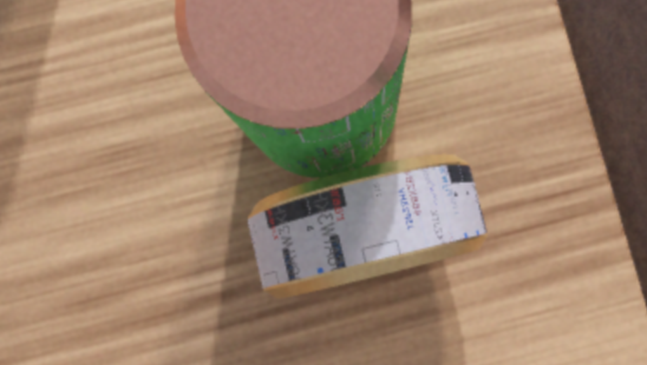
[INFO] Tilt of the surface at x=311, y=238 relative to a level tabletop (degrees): 27 deg
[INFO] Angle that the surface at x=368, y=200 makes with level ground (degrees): 2 deg
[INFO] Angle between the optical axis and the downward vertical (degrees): 8 deg
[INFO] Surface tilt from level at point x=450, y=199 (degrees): 43 deg
